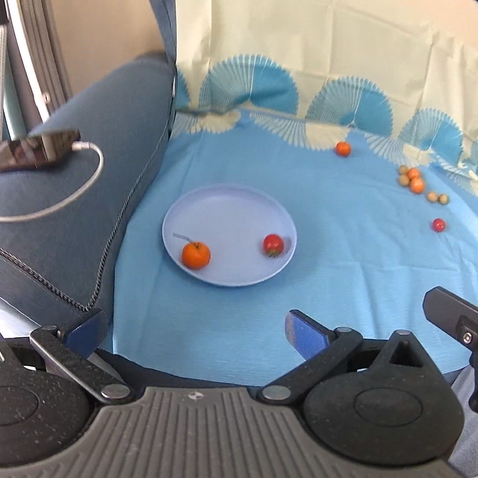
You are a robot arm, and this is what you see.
To push the phone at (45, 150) out of the shot without it ever being centred, should the camera turn left or right?
(A) right
(B) left
-> A
To move the view from the phone over to the red tomato at (274, 244), should the camera pan right or left?
(A) right
(B) left
-> A
If the photo is revealed on screen with a downward wipe, which of the red tomato at (274, 244) or the phone shows up first?
(A) the phone
(B) the red tomato
-> A
If this photo were rotated 180 degrees, which would then sit nearer the bottom edge, the red tomato at (274, 244) or the phone?
(A) the phone
(B) the red tomato
-> A
